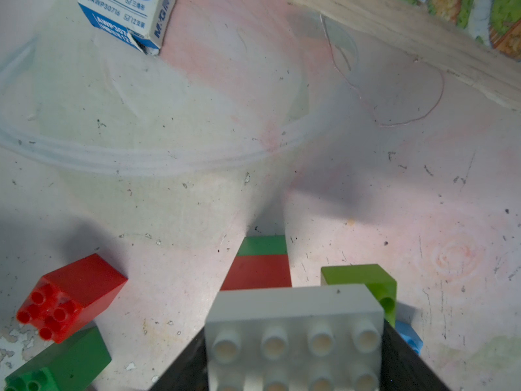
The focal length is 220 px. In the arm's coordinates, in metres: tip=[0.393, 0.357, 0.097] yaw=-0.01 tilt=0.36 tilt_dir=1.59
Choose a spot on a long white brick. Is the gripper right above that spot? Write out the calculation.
Long white brick: at (296, 314)
Going straight down, the gripper lands at: (291, 328)
Error right in the image ~ 0.001 m
Error up in the image ~ 0.020 m
Image right, in the arm's axes = (cos(yaw), sin(yaw)) = (cos(-0.01), sin(-0.01)) = (1.000, -0.010)
Image up, in the arm's axes = (-sin(yaw), cos(yaw)) = (0.010, 1.000)
Move = error right * image right + error up * image up = 0.001 * (1.000, -0.010) + 0.020 * (0.010, 1.000) = (0.001, 0.020) m
Target = tip + move = (0.393, 0.357) + (0.001, 0.020) = (0.394, 0.377) m
Length of the move = sqrt(0.001**2 + 0.020**2) = 0.02002 m
Lined up (within 0.02 m)? 0.02002 >= 0.02, so no
